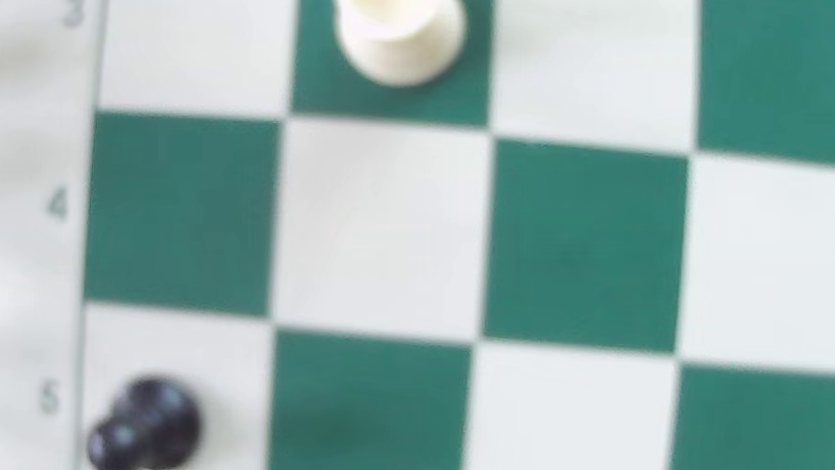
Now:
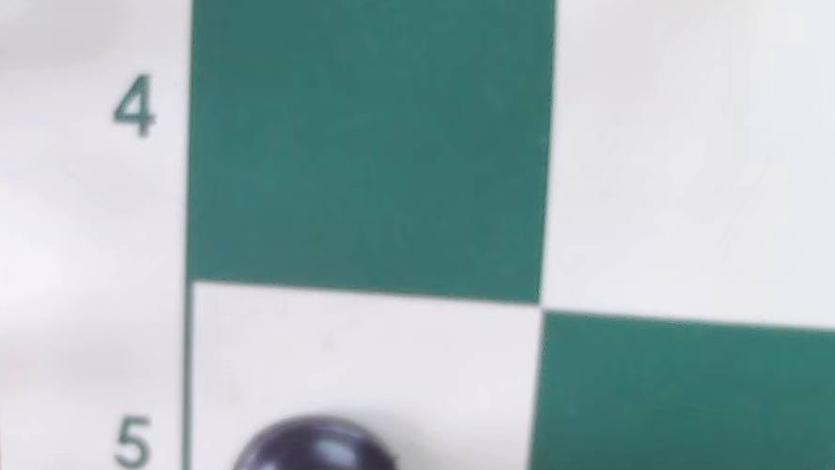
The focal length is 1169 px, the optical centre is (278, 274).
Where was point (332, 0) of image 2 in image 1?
[162, 148]
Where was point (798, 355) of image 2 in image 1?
[434, 356]
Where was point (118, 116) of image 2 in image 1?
[50, 209]
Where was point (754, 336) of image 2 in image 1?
[406, 343]
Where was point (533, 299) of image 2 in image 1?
[268, 317]
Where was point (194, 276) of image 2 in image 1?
[87, 301]
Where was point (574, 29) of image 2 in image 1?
[293, 163]
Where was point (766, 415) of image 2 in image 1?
[419, 393]
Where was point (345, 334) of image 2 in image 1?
[166, 334]
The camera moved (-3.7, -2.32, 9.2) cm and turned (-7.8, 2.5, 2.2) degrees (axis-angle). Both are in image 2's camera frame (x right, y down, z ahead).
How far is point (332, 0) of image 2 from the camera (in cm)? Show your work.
Same point in image 1: (162, 148)
Lens distortion: small
Corrected for the turn = (162, 148) rotated by (7.8, -2.5, -2.2) degrees = (99, -12)
Parallax in x = 99 - 332 = -233 px
Pixels from centre = 99 - 278 = -179 px
Depth = (focal length * move right - pixels from centre * move ahead) / parallax = (1169 * (-3.7) - (-179) * 9.2) / (-233) = (-4325.3 - (-1646.8)) / (-233) = -2678.5 / (-233) = 11.5 cm
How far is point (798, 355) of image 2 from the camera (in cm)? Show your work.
Same point in image 1: (434, 356)
Lens distortion: too large to triangulate
Depth: about 11.4 cm
